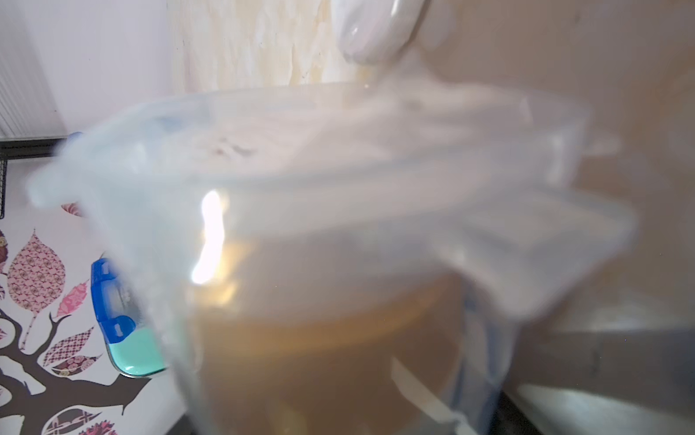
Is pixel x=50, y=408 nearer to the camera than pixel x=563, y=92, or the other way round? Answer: Pixel x=563, y=92.
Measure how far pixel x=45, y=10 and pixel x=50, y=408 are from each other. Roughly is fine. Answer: About 69 cm.
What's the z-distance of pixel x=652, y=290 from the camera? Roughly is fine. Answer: About 6 cm.
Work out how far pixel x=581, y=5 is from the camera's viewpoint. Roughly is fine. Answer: About 6 cm.
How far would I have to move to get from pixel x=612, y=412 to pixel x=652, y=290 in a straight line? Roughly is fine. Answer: About 3 cm.
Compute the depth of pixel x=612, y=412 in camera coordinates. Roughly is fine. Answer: About 7 cm.
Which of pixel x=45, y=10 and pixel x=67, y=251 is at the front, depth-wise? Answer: Pixel x=45, y=10.
